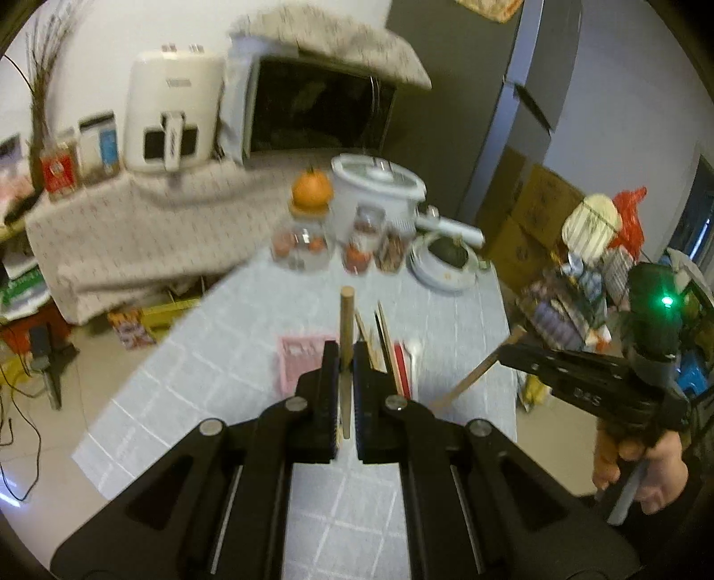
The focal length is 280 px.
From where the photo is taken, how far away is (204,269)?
0.631 metres

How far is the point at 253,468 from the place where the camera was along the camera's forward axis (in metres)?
0.052

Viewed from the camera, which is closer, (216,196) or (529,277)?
(216,196)

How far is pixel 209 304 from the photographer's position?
1.450 ft

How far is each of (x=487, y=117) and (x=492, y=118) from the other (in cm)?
1.6

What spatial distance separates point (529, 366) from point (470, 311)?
438mm

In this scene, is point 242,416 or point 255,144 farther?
point 255,144

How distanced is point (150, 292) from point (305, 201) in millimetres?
463

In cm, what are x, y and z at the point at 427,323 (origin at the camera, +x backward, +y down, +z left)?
(-52.5, 8.4, -16.5)

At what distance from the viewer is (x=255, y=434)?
0.065m

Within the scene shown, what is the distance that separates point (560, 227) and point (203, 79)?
4.233ft

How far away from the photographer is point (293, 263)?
22.09 inches

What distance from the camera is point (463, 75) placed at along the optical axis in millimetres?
642

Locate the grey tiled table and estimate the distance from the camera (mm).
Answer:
(188, 357), 355 mm

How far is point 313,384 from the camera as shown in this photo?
96 millimetres

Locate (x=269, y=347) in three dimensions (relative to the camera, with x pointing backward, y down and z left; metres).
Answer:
(-0.409, 0.103, 0.118)

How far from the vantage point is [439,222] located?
2.162ft
